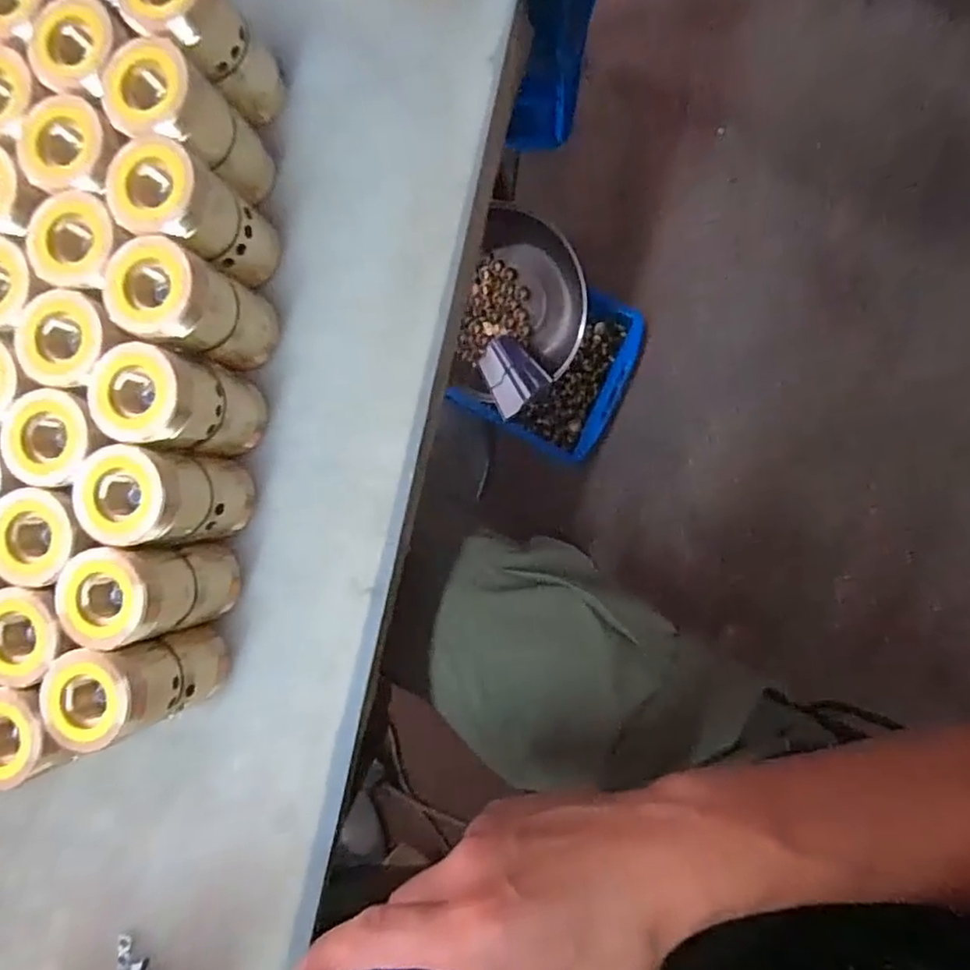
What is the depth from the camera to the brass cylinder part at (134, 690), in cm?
28.6
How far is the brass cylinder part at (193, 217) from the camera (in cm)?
28.9
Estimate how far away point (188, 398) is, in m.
0.266
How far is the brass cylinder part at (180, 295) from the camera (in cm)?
28.8
